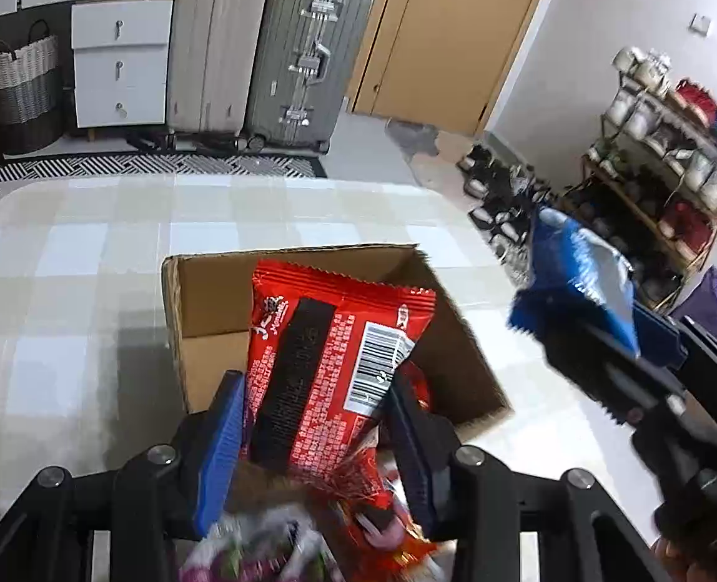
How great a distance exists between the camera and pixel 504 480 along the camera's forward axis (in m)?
0.07

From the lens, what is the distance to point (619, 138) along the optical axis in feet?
4.50

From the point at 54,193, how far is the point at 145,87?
1.17 m

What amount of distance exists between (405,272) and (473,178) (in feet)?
5.54

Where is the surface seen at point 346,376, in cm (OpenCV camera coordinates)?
(-0.4, 2.7, 12.1)

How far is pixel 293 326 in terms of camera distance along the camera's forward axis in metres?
0.12

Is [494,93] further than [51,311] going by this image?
Yes

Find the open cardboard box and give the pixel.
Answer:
(458,366)

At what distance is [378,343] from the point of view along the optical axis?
0.13m

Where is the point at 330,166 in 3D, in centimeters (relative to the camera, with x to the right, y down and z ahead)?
(-12.1, -55.8, 165.2)

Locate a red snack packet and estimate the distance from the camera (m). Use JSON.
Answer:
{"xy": [327, 366], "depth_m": 0.121}

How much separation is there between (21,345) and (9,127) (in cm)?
157.7

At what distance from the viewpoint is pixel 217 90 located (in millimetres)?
1365

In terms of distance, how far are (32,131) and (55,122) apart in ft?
0.43

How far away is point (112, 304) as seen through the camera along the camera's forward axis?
32.8cm

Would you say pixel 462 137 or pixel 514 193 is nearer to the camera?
pixel 514 193

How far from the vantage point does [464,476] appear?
2.97 inches

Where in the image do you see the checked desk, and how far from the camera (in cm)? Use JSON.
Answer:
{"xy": [77, 278], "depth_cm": 33.1}

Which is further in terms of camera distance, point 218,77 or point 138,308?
point 218,77

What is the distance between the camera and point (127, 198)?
1.419 ft
